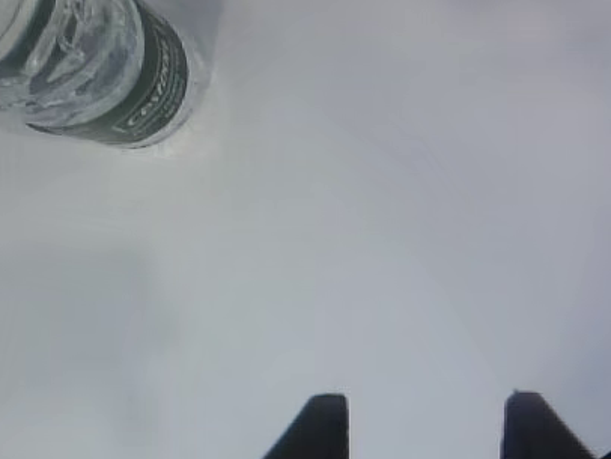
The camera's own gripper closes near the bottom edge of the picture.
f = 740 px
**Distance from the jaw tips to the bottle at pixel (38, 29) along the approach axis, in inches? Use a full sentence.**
Depth-wise, along the approach, the bottle at pixel (38, 29) lies in front of the fingers by 4.7 inches.

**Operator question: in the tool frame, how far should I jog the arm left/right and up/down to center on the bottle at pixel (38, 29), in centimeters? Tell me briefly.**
You'd move 10.9 centimeters left and 5.5 centimeters up.

